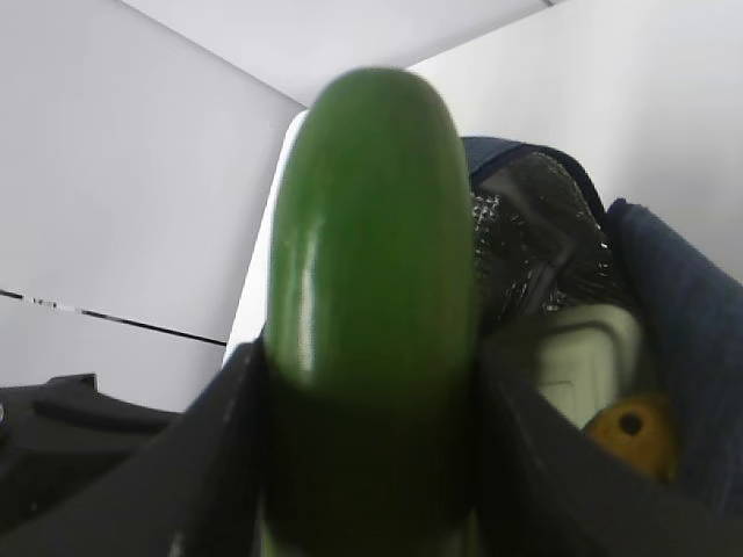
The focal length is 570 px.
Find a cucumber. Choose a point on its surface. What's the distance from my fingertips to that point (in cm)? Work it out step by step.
Where the fingertips would meet: pixel (368, 376), depth ≈ 12.1 cm
Cucumber: pixel (373, 322), depth ≈ 9.4 cm
Forward = object depth − fingertip depth = 9.4 − 12.1 = -2.7 cm
Right of the fingertips ≈ 0.1 cm
Down from the fingertips ≈ -1.5 cm
Straight-line distance = √(forward² + right² + down²) = √((-2.7)² + 0.1² + (-1.5)²) = 3.1 cm
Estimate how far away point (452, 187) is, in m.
0.10
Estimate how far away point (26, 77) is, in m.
0.63
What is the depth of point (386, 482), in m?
0.09
